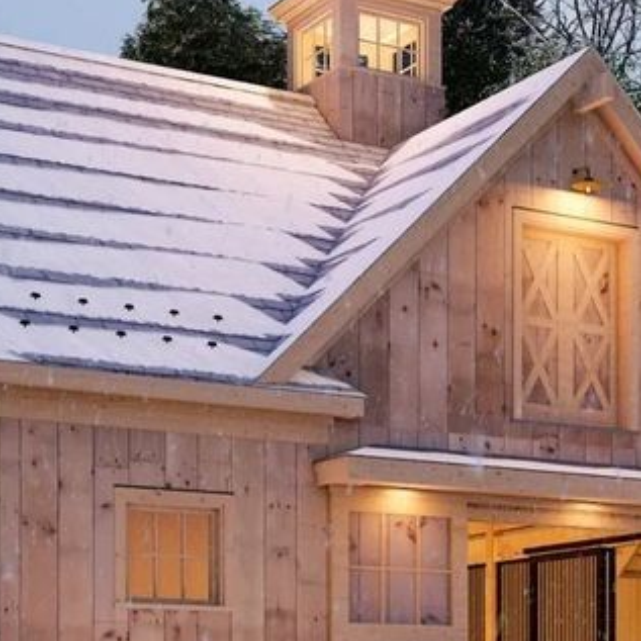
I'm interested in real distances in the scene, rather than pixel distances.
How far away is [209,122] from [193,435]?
4.77 metres

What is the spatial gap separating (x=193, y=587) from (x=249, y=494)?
2.66 feet

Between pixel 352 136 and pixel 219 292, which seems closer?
pixel 219 292

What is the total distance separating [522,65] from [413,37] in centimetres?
1460

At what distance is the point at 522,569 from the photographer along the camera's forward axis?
22.0 metres

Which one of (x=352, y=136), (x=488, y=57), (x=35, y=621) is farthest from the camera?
(x=488, y=57)

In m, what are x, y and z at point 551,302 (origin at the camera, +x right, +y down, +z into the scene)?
(1.93, -0.15, 18.20)

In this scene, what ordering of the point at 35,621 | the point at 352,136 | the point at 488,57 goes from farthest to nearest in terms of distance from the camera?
the point at 488,57 > the point at 352,136 > the point at 35,621

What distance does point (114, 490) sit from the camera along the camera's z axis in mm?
15829

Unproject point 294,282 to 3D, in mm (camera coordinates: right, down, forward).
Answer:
(-214, -314, 17877)

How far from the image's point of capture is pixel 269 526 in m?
16.4

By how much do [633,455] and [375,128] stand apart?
549 cm

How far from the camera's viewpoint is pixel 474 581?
23133 millimetres

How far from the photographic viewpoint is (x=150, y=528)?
16220mm

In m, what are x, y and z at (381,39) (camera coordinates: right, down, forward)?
(0.64, -2.98, 23.17)

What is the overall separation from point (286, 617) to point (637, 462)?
3.59 m

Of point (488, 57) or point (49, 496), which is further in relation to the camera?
point (488, 57)

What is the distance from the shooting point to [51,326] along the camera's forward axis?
1582cm

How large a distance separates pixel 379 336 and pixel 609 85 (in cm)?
318

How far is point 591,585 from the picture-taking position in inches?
804

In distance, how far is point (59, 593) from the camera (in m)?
15.5

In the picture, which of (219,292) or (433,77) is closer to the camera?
(219,292)

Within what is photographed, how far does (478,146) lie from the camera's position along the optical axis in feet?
59.5
